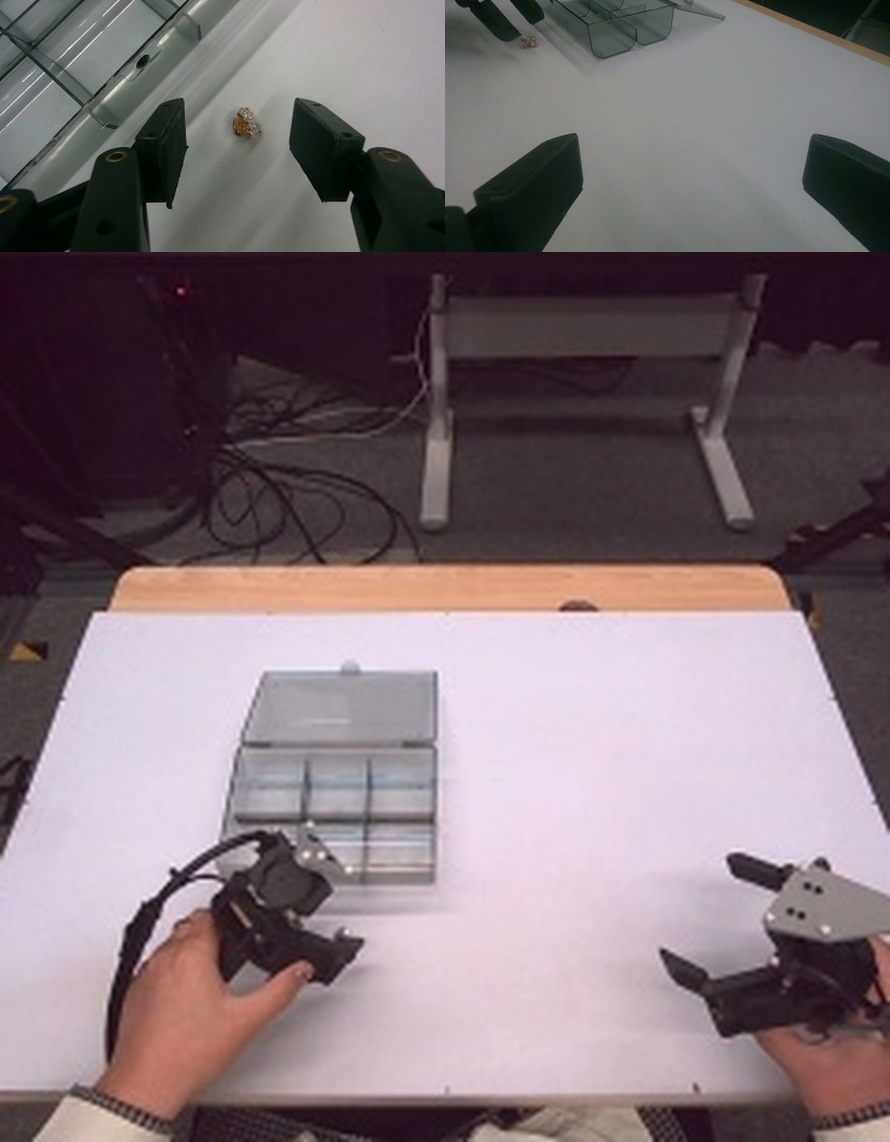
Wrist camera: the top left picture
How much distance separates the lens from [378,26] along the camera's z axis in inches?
5.08

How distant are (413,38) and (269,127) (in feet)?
0.322

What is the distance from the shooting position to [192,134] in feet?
0.397

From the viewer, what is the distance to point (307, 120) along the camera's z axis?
3.26 inches

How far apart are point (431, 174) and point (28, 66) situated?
219mm

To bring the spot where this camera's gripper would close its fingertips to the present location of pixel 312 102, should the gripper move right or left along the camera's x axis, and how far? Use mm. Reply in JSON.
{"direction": "right", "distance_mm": 25}

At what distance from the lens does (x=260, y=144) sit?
12.1 cm

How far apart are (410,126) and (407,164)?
3.18 inches

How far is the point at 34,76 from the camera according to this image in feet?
0.387

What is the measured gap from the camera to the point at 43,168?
85 millimetres

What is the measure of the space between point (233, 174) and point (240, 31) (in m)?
0.079

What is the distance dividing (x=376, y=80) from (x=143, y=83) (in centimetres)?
12.3

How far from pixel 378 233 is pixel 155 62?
0.094m

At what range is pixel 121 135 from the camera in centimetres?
12.0

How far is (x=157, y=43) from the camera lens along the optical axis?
3.31 inches

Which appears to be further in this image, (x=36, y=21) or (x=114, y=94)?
(x=36, y=21)

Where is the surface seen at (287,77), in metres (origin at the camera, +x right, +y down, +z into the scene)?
(0.036, -0.027, 0.125)

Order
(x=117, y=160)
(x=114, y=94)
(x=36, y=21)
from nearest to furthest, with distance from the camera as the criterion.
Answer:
(x=117, y=160)
(x=114, y=94)
(x=36, y=21)

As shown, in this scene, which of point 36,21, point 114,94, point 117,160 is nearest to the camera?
point 117,160

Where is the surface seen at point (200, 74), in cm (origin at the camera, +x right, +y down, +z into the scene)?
(-1.2, -2.9, 12.5)

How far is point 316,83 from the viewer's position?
0.125m

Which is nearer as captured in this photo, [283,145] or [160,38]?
[160,38]

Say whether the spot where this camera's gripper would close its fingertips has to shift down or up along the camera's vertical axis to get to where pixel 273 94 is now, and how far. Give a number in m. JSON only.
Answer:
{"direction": "up", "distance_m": 0.019}

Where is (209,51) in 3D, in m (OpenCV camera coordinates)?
(-0.007, -0.042, 0.126)

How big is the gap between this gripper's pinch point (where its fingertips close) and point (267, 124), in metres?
0.018

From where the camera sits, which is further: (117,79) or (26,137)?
(26,137)

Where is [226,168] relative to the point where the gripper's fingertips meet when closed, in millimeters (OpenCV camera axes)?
(-8, 20, 8)
